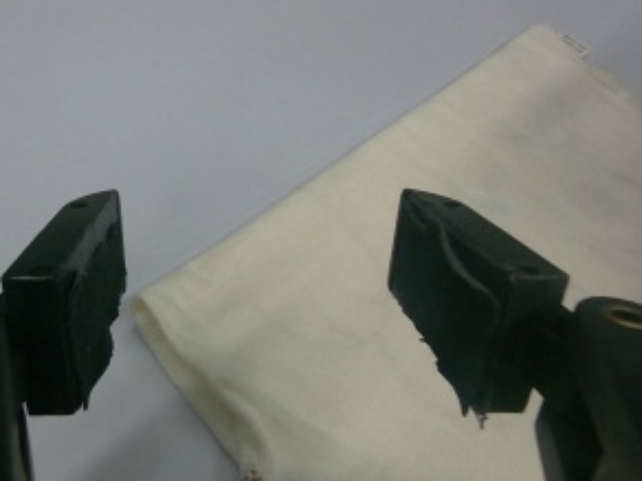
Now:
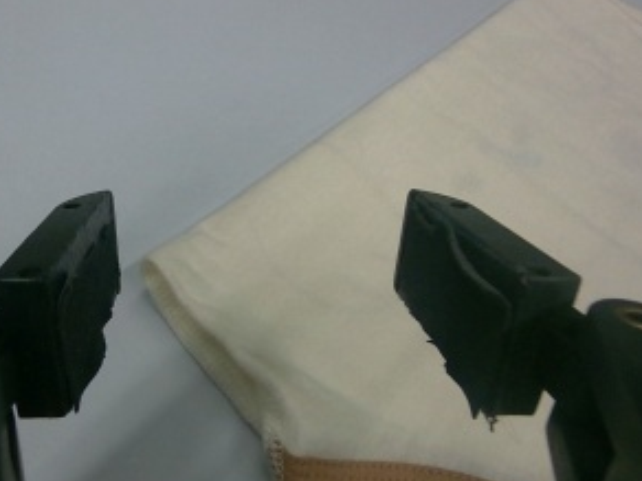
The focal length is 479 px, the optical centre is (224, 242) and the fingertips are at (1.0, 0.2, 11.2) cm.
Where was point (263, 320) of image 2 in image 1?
[244, 355]
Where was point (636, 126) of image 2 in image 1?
[599, 178]
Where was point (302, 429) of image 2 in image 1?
[277, 460]
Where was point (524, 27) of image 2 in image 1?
[495, 84]
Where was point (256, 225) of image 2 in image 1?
[240, 265]
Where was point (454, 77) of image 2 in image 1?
[429, 129]
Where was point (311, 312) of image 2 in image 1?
[289, 349]
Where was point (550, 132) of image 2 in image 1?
[518, 183]
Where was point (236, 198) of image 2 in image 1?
[222, 240]
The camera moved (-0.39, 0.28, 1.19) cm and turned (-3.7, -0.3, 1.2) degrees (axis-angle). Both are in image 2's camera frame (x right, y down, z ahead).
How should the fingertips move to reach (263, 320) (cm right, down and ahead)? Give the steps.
Same point in image 1: (244, 355)
Lens distortion: small, but there's too little parallax to triangulate reliably
Estimated depth ≈ 14.8 cm
Right of the camera = (x − centre x) × depth / focal length = (263 − 224) × 14.8 / 479 = 1.2 cm
Down from the camera = (y − centre y) × depth / focal length = (320 − 242) × 14.8 / 479 = 2.4 cm
From the fingertips = (right, down, depth) − fingertips = (1.2, 2.4, 14.8) − (1.0, 0.2, 11.2) = (0.2, 2.2, 3.6) cm
Between the fingers? no
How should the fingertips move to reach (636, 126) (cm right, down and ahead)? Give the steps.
Same point in image 1: (599, 178)
Lens distortion: small
With the camera's turn undone = (599, 178) rotated by (3.7, 0.3, -1.2) degrees = (606, 138)
Parallax in x = 606 − 636 = -30 px
Pixels from centre = 606 − 224 = 382 px
Depth = (focal length × move right − pixels from centre × move ahead) / parallax = (479 × (-0.39) − 382 × 1.19) / (-30) = (-186.81 − 454.58) / (-30) = -641.39 / (-30) = 21.4 cm
Right of the camera ≈ 18.6 cm
Down from the camera ≈ -5.2 cm
From the fingertips = (right, down, depth) − fingertips = (18.6, -5.2, 21.4) − (1.0, 0.2, 11.2) = (17.6, -5.4, 10.2) cm
Between the fingers? no
